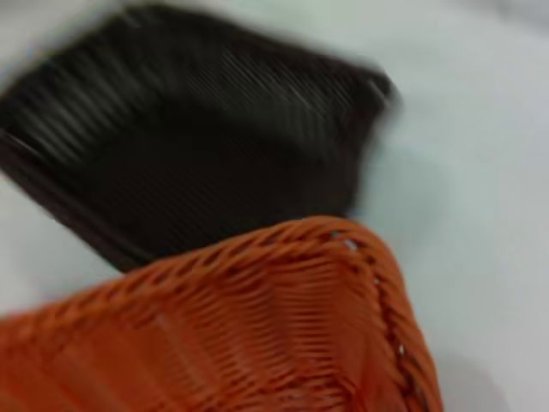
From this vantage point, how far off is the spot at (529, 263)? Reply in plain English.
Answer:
From the viewpoint of this photo, the spot at (529, 263) is 43.2 cm away.
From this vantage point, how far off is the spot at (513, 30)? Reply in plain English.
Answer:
From the viewpoint of this photo, the spot at (513, 30) is 61.4 cm away.
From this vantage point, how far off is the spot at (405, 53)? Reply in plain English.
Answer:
From the viewpoint of this photo, the spot at (405, 53) is 60.6 cm away.
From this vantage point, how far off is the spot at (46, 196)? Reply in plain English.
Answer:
From the viewpoint of this photo, the spot at (46, 196) is 39.7 cm away.
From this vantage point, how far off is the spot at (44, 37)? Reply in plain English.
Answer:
From the viewpoint of this photo, the spot at (44, 37) is 65.1 cm away.
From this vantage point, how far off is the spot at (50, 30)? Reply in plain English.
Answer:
From the viewpoint of this photo, the spot at (50, 30) is 65.9 cm away.
